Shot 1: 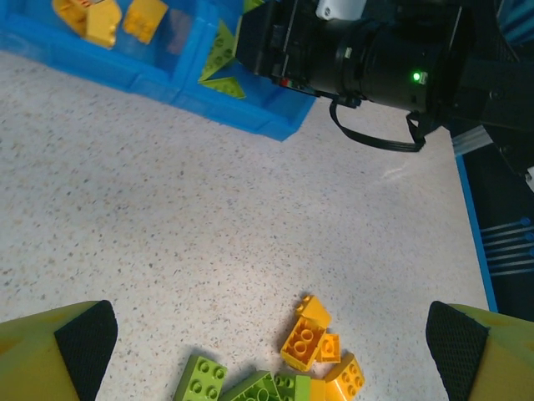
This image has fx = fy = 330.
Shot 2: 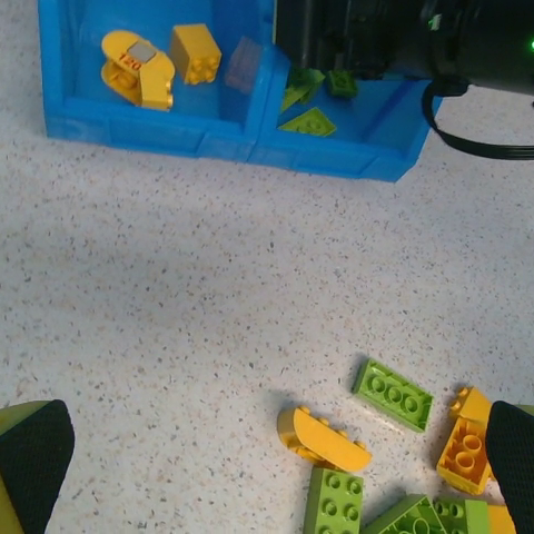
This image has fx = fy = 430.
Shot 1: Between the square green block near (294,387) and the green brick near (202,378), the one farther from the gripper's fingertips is the square green block.
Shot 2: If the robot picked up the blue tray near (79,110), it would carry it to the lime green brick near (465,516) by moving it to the right in the frame.
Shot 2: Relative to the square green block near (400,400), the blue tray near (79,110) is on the left in the image.
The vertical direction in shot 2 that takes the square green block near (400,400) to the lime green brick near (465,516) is down.
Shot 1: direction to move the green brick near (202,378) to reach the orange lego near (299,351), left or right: right
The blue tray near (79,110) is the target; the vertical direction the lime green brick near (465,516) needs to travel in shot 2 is up.
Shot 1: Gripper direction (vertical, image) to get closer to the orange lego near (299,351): down.
